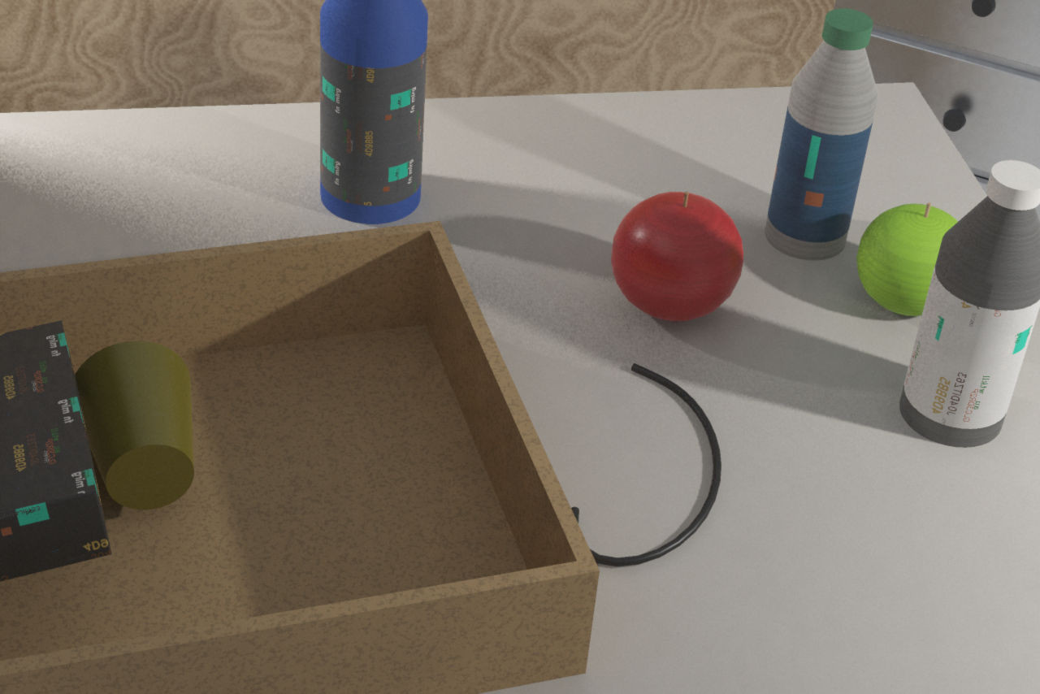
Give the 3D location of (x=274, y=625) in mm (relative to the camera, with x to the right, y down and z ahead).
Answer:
(-114, 129, 846)

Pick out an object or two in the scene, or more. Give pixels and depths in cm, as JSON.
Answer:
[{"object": "cup", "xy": [139, 422], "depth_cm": 96.8}]

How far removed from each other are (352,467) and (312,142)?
0.344 metres

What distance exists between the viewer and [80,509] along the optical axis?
85.8cm

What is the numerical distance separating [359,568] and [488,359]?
0.440 feet

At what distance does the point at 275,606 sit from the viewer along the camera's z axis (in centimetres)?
95.2

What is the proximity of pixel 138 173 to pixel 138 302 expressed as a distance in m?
0.213

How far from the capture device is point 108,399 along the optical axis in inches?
38.68

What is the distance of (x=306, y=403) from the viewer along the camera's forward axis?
1.078 meters

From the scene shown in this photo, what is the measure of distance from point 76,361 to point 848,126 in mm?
502

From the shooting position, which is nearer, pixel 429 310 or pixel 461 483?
pixel 461 483

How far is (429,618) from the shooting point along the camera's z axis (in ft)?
2.864

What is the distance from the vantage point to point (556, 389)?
110.8 cm

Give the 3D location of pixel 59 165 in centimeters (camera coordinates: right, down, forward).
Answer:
(-31.7, -12.5, 125.8)

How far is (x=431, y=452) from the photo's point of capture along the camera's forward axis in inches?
41.43

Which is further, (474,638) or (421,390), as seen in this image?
(421,390)

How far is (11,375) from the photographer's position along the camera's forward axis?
37.36 inches

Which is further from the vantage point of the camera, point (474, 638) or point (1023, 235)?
point (1023, 235)
